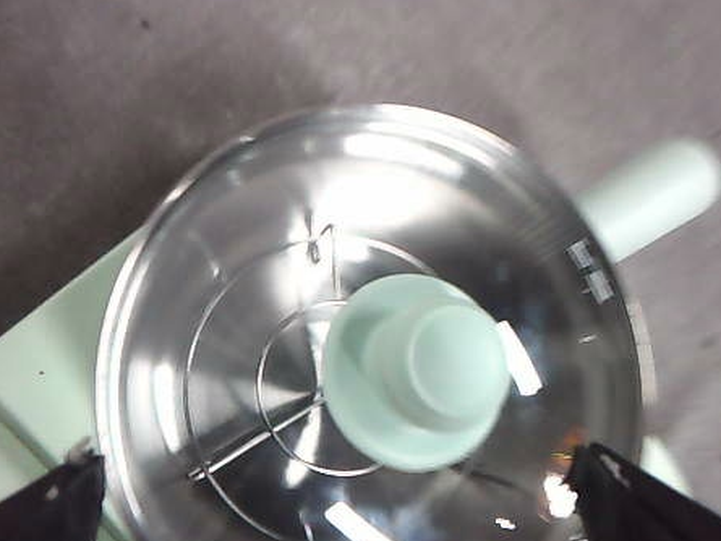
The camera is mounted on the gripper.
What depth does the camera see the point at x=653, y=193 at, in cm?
around 27.3cm
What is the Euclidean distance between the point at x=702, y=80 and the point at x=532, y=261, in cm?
around 27.4cm
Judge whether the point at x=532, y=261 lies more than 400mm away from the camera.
no
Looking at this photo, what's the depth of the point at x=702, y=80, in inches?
around 17.5in
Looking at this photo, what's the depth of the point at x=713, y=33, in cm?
around 45.5cm
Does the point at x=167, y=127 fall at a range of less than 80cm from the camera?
yes
